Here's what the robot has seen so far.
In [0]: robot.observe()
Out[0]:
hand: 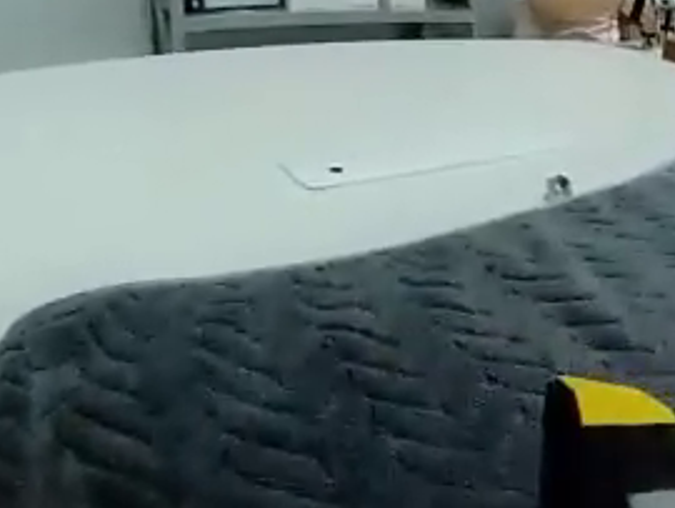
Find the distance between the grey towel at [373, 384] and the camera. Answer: Around 188 mm.
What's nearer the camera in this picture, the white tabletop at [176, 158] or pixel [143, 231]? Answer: Pixel [143, 231].
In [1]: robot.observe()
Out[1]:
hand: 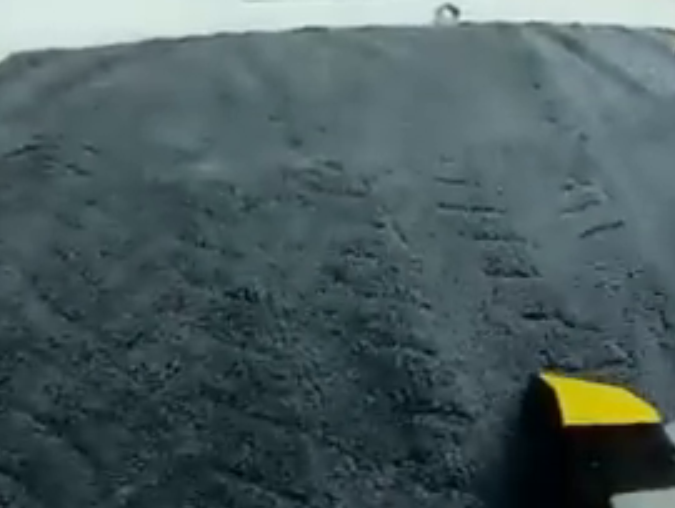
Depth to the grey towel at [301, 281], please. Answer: 153 mm or so.
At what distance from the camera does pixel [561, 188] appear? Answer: 205 mm, roughly.
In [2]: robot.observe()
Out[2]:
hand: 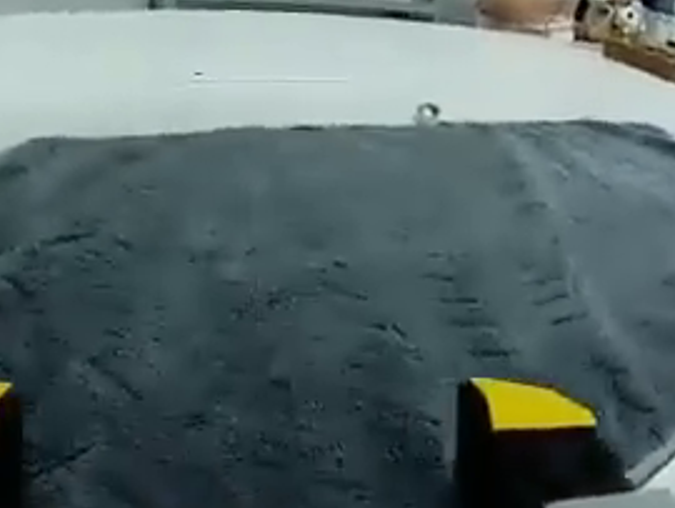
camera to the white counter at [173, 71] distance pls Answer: Depth: 517 mm.
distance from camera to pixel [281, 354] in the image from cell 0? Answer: It's 200 mm away.
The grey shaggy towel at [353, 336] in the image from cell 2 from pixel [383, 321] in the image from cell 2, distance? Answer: Roughly 16 mm in a straight line.
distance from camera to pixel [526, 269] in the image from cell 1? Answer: It's 165 mm away.
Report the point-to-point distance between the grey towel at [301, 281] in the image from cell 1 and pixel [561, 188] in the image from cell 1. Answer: I'd say 120 mm.
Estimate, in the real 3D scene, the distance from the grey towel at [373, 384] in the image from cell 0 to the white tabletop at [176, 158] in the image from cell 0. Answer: They're about 276 mm apart.
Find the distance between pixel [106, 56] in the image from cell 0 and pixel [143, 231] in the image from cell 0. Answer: Looks like 2377 mm.
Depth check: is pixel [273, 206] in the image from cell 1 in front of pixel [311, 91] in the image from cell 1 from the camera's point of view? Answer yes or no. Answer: yes
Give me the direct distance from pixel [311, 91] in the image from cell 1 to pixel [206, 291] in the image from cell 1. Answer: It comes to 147 mm.
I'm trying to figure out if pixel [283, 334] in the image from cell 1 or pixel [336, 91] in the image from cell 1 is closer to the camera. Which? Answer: Pixel [283, 334] in the image from cell 1, it seems.
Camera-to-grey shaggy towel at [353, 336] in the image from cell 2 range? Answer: Approximately 199 mm.
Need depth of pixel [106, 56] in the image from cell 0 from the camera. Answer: Estimated at 2241 mm.
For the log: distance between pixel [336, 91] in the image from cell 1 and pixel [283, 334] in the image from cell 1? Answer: That's roughly 160 mm.
